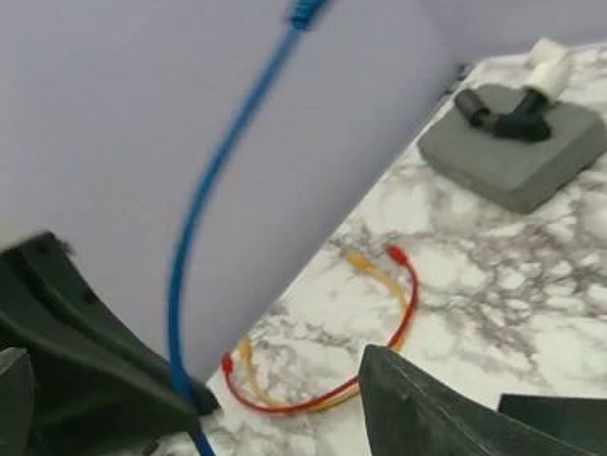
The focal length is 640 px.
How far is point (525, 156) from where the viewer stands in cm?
68.2

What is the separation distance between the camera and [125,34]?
0.74 meters

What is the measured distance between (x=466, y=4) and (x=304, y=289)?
454 millimetres

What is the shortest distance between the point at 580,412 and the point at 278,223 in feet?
1.63

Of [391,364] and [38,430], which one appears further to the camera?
[38,430]

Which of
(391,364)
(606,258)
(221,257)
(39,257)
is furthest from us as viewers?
(221,257)

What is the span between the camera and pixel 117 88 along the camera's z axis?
74.1 cm

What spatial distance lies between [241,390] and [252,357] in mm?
48

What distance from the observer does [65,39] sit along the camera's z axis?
702 mm

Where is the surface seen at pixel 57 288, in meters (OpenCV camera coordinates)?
(-0.108, 0.026, 0.269)

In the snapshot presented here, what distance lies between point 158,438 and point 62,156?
541 mm

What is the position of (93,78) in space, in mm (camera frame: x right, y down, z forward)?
(-242, -172, 724)

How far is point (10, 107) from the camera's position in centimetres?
67.6

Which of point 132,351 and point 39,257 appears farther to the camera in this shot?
point 39,257

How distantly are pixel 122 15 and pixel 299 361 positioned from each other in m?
0.45

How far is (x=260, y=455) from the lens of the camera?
0.66 m

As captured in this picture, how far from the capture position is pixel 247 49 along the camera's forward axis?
832mm

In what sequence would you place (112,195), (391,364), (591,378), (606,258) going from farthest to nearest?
(112,195) > (606,258) > (591,378) > (391,364)

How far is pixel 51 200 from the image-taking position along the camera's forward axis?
713 millimetres

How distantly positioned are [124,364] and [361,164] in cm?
73.6

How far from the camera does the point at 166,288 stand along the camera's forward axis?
0.81 meters

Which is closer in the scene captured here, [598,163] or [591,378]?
[591,378]

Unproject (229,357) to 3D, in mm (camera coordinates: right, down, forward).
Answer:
(-94, 166, 802)
